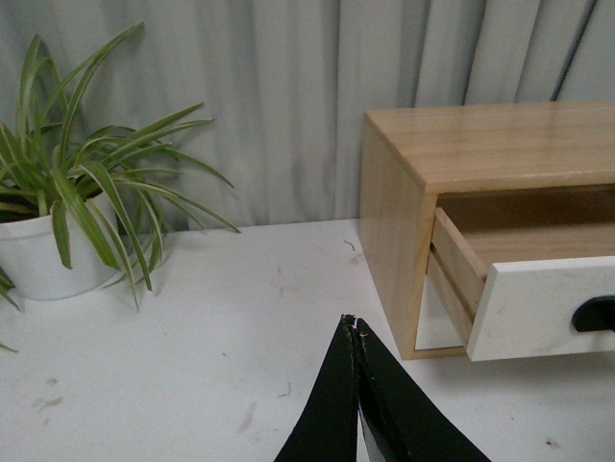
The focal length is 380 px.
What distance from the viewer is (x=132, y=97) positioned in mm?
558

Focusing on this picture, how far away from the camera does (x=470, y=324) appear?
269mm

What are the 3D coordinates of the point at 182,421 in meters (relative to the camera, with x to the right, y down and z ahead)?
(-0.120, 0.177, 0.365)

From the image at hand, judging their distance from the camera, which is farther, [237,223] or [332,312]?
[237,223]

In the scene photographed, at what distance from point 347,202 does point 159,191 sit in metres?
0.306

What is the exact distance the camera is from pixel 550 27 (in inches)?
21.12

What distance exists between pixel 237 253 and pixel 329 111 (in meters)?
0.264

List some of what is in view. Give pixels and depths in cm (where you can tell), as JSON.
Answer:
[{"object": "cabinet", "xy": [480, 143]}, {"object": "drawer", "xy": [543, 308], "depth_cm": 24.3}, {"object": "potted spider plant", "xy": [57, 221], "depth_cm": 40.1}]

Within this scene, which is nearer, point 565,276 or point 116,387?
point 565,276

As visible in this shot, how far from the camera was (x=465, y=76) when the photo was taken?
574mm

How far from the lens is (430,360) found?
0.416 m

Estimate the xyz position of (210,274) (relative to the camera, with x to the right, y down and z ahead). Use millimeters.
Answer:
(-143, 57, 568)

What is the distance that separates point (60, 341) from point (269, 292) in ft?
0.858

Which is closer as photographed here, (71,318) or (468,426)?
(468,426)

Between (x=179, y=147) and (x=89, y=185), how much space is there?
0.142m

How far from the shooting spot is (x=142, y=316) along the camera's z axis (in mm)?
493

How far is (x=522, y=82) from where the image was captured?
0.576 m

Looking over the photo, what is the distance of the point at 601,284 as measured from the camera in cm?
23.7
